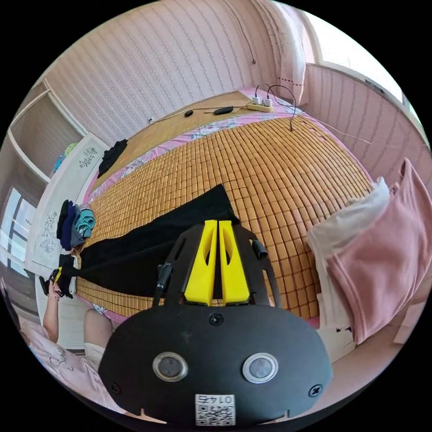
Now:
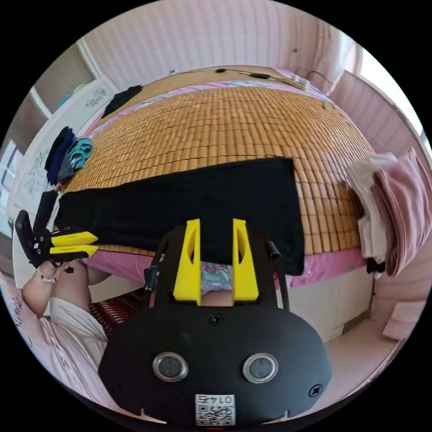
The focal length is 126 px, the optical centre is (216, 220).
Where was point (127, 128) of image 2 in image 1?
[118, 201]
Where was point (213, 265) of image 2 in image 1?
hidden
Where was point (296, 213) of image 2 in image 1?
hidden
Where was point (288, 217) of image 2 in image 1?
hidden
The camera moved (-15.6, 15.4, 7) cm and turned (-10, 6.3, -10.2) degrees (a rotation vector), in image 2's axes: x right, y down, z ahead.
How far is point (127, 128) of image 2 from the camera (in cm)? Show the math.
In image 1: (118, 201)
Lens distortion: too large to triangulate
Depth by eye ≈ 45.6 cm
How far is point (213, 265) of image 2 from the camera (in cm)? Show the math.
In image 1: hidden, so can't triangulate
Depth by eye ≈ 22.3 cm
